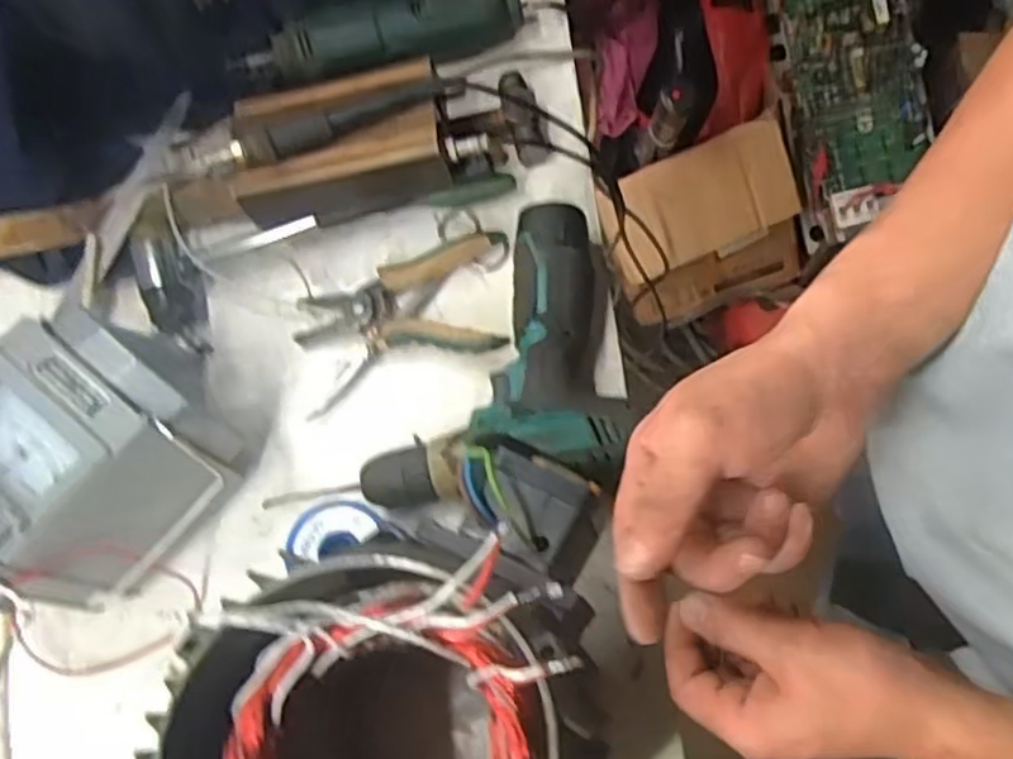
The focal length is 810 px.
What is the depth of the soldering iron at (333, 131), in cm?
54.5
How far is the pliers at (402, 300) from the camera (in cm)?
58.5
